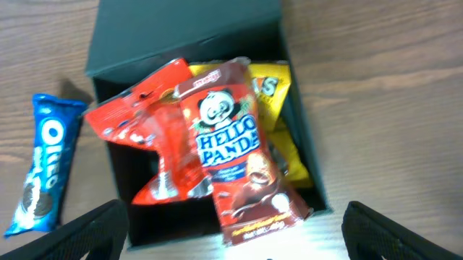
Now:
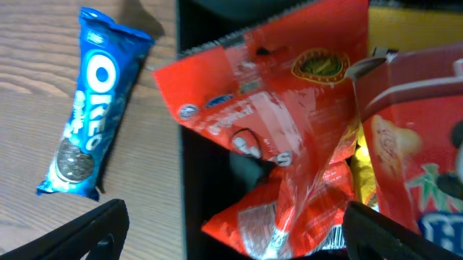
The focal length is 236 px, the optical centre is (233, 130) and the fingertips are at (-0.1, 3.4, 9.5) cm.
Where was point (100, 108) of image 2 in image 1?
[54, 155]
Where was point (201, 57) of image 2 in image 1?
[110, 104]
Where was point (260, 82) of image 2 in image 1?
[143, 110]
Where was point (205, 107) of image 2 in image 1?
[117, 127]
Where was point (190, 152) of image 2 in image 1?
[115, 157]
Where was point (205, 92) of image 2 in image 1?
[116, 120]
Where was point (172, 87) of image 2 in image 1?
[97, 121]
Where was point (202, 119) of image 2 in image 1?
[115, 133]
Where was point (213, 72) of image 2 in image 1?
[118, 110]
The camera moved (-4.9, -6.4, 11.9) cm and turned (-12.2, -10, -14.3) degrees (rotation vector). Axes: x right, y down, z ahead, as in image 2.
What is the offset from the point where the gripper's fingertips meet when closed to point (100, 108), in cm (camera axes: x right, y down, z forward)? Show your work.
In image 1: (54, 155)
Lens distortion: small
Corrected for the turn = (54, 155) rotated by (12.2, 10, 14.3) degrees = (114, 69)
Disparity in y = 69 - 108 = -39 px
Pixels from centre = 69 - 130 = -61 px
Depth = (focal length · move down - pixels from centre · move ahead) / disparity = (236 · (-6.4) - (-61) · 11.9) / (-39) = (-1510.4 - (-725.9)) / (-39) = -784.5 / (-39) = 20.1 cm
Right of the camera = (x - centre x) · depth / focal length = (100 - 233) · 20.1 / 236 = -11.3 cm
Down from the camera = (y - centre y) · depth / focal length = (108 - 130) · 20.1 / 236 = -1.9 cm
Offset = (right, down, depth) - fingertips = (-11.3, -1.9, 20.1) - (-0.1, 3.4, 9.5) = (-11.2, -5.3, 10.6) cm
Is that point where the fingertips would close? no
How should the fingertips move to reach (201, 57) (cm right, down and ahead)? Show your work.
In image 1: (110, 104)
Lens distortion: small
Corrected for the turn = (110, 104) rotated by (12.2, 10, 14.3) degrees = (169, 30)
Disparity in x = 169 - 201 = -32 px
Pixels from centre = 169 - 233 = -64 px
Depth = (focal length · move right - pixels from centre · move ahead) / disparity = (236 · (-4.9) - (-64) · 11.9) / (-32) = (-1156.4 - (-761.6)) / (-32) = -394.8 / (-32) = 12.3 cm
Right of the camera = (x - centre x) · depth / focal length = (201 - 233) · 12.3 / 236 = -1.7 cm
Down from the camera = (y - centre y) · depth / focal length = (57 - 130) · 12.3 / 236 = -3.8 cm
Offset = (right, down, depth) - fingertips = (-1.7, -3.8, 12.3) - (-0.1, 3.4, 9.5) = (-1.6, -7.2, 2.8) cm
Is that point where the fingertips would close? no
